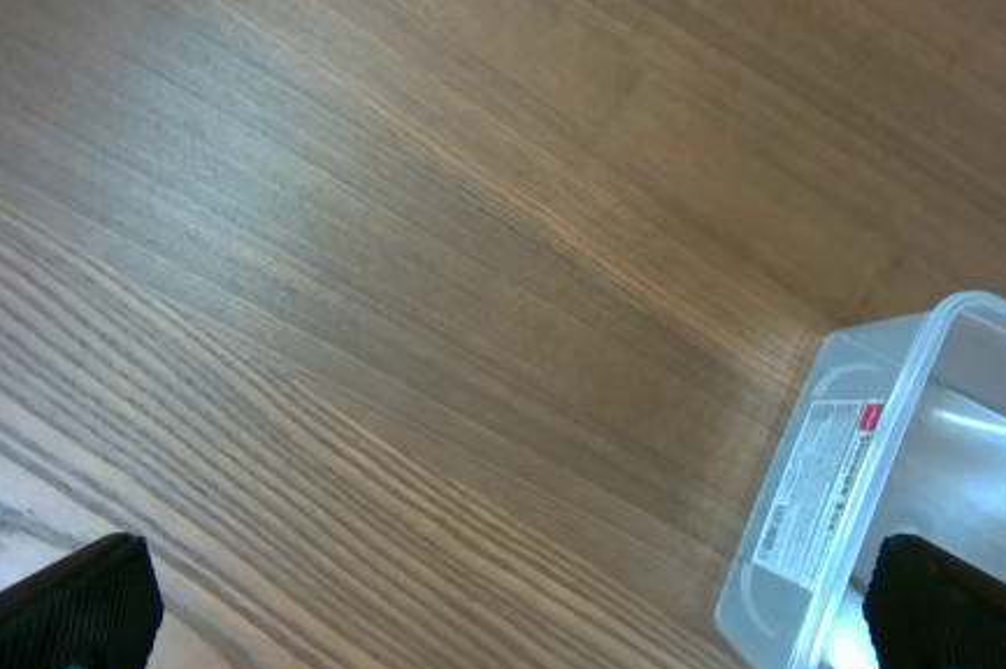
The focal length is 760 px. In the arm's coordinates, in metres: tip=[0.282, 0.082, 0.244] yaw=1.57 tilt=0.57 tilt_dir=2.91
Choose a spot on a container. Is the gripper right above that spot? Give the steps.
Container: pixel (986, 440)
Going straight down, the gripper lands at: (435, 429)
Error right in the image: about 0.287 m
Error up in the image: about -0.005 m
Image right, in the arm's axes = (cos(yaw), sin(yaw)) = (cos(1.57), sin(1.57)) = (0.001, 1.000)
Image up, in the arm's axes = (-sin(yaw), cos(yaw)) = (-1.000, 0.001)
Move = error right * image right + error up * image up = 0.287 * (0.001, 1.000) + (-0.005) * (-1.000, 0.001) = (0.005, 0.287) m
Target = tip + move = (0.282, 0.082) + (0.005, 0.287) = (0.287, 0.369) m
Distance to move = sqrt(0.005^2 + 0.287^2) = 0.287 m
Lined up (within 0.02 m)? 0.287 >= 0.02, so no
